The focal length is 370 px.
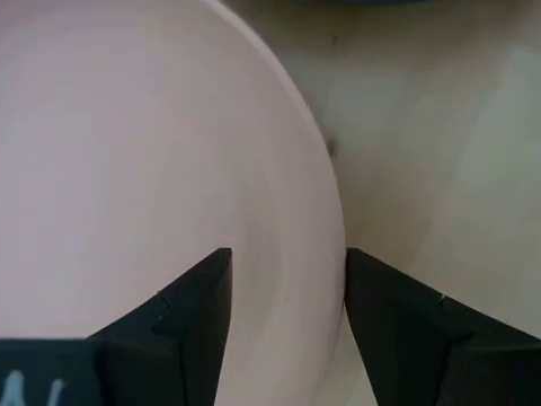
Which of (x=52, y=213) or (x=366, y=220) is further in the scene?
(x=52, y=213)

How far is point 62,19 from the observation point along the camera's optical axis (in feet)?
0.431

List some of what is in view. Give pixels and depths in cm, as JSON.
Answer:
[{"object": "peach-pink plate", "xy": [62, 169], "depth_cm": 14.2}]

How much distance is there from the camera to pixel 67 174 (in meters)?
0.142

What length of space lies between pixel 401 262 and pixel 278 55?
8.2cm

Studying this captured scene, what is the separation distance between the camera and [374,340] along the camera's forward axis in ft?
0.286

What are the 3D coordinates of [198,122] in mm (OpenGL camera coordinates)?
(-26, 29, -130)

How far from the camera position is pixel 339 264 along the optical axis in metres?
0.120

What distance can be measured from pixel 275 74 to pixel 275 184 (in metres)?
0.036

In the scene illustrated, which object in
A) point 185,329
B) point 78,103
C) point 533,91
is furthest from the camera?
point 78,103

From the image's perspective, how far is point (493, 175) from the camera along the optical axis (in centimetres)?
11.6

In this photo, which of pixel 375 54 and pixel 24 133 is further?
pixel 24 133

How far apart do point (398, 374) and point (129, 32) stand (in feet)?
0.441

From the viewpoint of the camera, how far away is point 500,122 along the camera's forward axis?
0.115m

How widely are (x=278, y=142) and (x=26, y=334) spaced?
0.132 metres

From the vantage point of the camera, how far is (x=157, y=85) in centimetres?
13.1

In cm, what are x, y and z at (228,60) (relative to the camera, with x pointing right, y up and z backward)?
(-1.4, 4.8, -12.2)

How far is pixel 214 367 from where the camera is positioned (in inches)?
3.13
